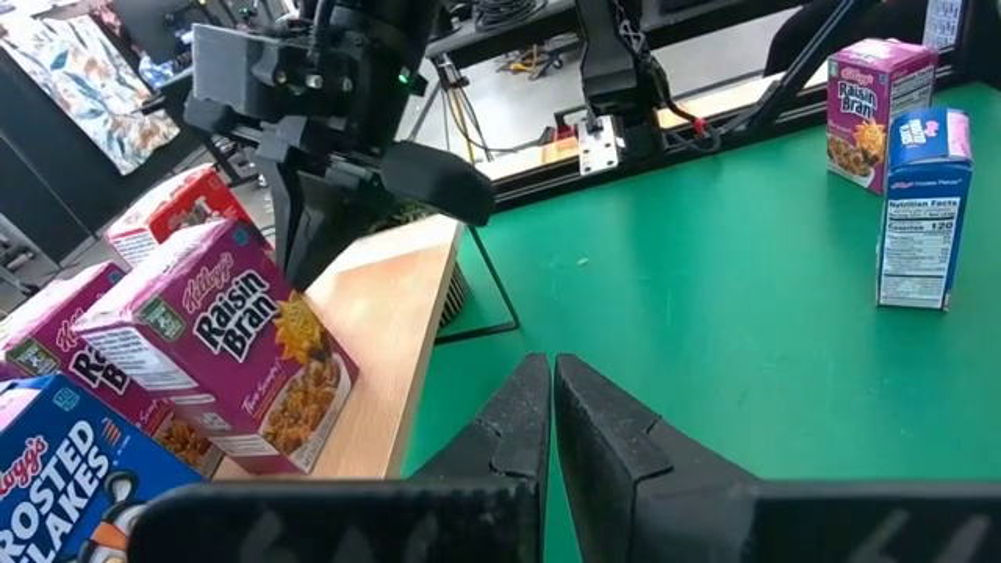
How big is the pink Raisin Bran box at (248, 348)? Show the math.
Actual size ≈ 12.3 cm
Edge pixels: (144, 263), (335, 418)
Apparent size = √((335 - 144)² + (418 - 263)²) = 246 px
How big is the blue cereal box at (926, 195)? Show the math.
Actual size ≈ 13.7 cm
Edge pixels: (915, 306), (935, 108)
Apparent size = √((935 - 915)² + (306 - 108)²) = 199 px
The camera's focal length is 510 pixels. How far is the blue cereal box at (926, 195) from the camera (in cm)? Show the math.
Distance from the camera = focal length × actual size / apparent size = 510 × 13.7 / 199 = 35.1 cm
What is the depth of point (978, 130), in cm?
49.0
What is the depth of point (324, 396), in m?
0.284
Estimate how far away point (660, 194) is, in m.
0.599
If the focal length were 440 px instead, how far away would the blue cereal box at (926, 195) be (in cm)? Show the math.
Distance from the camera = focal length × actual size / apparent size = 440 × 13.7 / 199 = 30.3 cm
